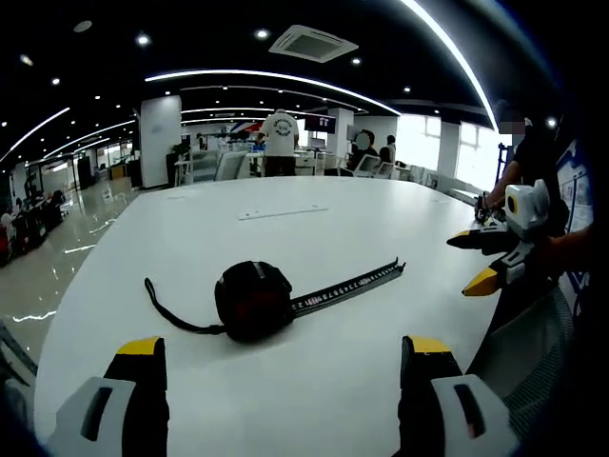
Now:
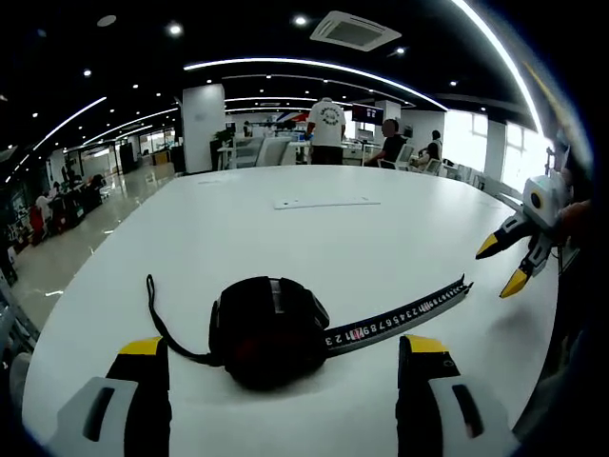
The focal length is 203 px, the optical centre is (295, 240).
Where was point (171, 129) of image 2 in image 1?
[128, 142]
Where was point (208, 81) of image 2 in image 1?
[167, 92]
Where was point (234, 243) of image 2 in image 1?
[211, 248]
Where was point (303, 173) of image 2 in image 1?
[263, 186]
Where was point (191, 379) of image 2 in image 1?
[199, 347]
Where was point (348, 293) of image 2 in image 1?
[304, 277]
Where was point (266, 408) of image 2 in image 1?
[259, 357]
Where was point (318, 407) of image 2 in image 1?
[294, 350]
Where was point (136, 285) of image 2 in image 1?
[133, 290]
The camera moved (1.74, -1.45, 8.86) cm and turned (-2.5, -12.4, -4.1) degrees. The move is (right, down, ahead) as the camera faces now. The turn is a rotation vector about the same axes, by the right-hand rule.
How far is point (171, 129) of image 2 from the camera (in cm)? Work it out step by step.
In image 1: (128, 142)
Lens distortion: too large to triangulate
Depth ≈ 437.2 cm
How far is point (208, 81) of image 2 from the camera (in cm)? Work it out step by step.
In image 1: (167, 92)
Lens distortion: too large to triangulate
Depth ≈ 342.0 cm
